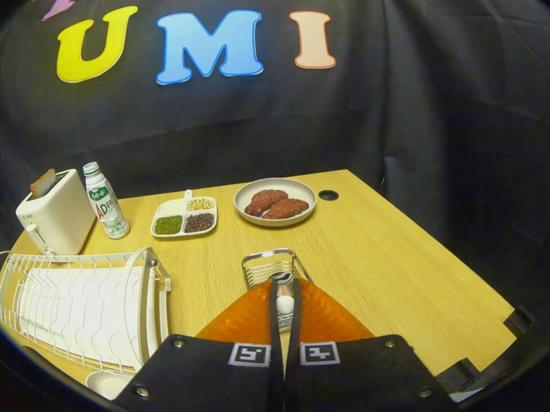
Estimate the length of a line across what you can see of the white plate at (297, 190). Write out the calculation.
Physical size ~ 19.2 cm
Edge pixels: (234, 202), (315, 202)
Size in the image = 315 - 234 = 81 px
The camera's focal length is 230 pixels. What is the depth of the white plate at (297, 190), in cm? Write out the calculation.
Distance from the camera = focal length * physical size / size in the image = 230 * 19.2 / 81 = 54.5 cm
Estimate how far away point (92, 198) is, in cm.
34.7
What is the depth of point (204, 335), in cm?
7.5
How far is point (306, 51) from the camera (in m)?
0.712
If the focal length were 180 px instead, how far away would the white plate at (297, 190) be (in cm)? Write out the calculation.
Distance from the camera = focal length * physical size / size in the image = 180 * 19.2 / 81 = 42.7 cm
